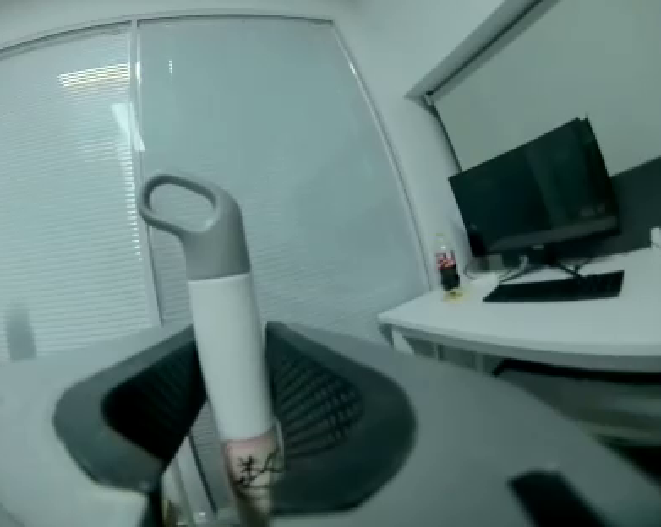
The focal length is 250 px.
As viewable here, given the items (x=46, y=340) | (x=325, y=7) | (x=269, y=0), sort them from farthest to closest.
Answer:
(x=325, y=7) → (x=269, y=0) → (x=46, y=340)

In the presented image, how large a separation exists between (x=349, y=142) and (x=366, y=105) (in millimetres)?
277

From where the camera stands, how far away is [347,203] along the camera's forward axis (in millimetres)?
1099

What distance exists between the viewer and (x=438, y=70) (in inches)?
43.64

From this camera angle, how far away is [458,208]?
1.14 meters

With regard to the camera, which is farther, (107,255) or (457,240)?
(457,240)

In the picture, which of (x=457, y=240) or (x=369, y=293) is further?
(x=457, y=240)

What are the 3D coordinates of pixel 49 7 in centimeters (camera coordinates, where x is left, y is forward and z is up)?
(137.0, 34.1, 130.2)

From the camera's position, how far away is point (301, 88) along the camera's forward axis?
1024mm

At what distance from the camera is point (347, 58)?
1168 millimetres

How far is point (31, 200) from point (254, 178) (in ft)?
2.92

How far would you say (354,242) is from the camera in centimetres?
110.6

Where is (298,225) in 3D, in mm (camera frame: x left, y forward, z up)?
(121, 991, 145)

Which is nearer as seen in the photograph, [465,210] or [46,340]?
[46,340]

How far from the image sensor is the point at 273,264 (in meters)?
0.94

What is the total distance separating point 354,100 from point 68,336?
5.283ft

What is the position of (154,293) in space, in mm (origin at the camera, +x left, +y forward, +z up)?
(564, 725, -125)

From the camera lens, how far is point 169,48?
0.72m

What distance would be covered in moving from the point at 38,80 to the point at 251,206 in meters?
1.17

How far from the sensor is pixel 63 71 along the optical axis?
0.49 m

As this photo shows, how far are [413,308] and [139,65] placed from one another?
1564mm

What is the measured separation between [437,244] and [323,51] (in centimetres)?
115.6

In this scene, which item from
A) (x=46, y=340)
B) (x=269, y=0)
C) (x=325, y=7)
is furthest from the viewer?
(x=325, y=7)
